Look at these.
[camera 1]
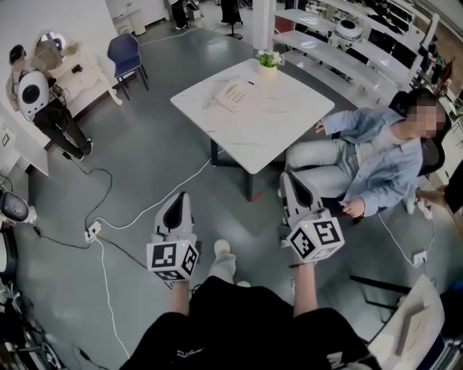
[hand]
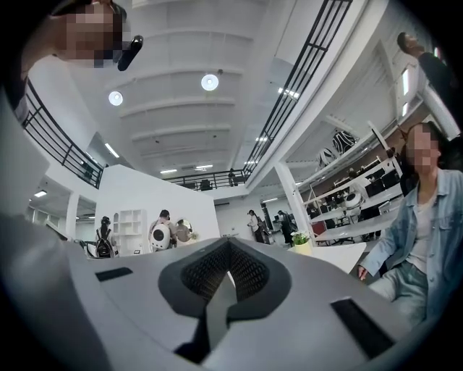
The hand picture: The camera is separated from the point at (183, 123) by 511 centimeters.
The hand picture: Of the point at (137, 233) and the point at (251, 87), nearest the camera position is the point at (137, 233).
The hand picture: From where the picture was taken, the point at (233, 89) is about 410 centimeters away.
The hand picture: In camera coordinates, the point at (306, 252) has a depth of 64 centimeters.
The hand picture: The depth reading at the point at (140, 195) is 261 centimeters.
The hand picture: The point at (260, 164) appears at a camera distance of 345 centimeters.
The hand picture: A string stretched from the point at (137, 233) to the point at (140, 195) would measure 108 centimeters.
